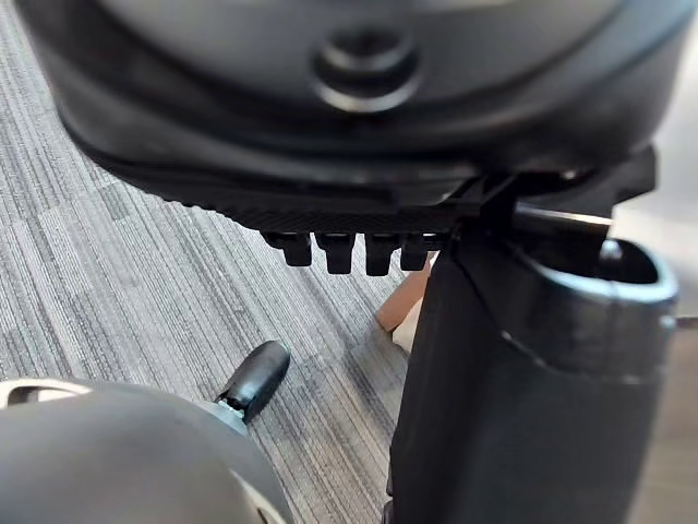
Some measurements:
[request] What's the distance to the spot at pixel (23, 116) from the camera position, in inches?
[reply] 24.8 inches.
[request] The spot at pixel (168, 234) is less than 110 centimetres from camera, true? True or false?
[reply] True.
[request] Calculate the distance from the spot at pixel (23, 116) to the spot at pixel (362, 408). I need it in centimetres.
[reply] 87.6 centimetres.
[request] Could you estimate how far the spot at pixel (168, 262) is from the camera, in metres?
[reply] 0.592 metres.
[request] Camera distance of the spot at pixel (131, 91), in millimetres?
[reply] 45 millimetres.
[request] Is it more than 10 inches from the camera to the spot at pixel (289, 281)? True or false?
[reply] True.
